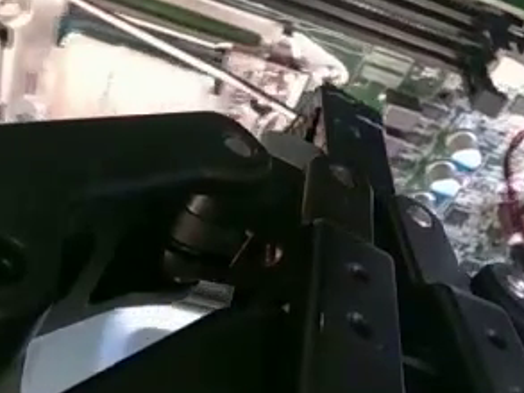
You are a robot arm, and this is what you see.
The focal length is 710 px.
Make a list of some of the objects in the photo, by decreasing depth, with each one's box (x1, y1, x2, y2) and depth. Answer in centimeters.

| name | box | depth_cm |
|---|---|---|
| cylindrical capacitor | [426, 161, 461, 200] | 20.2 |
| cylindrical capacitor | [445, 130, 483, 171] | 19.4 |

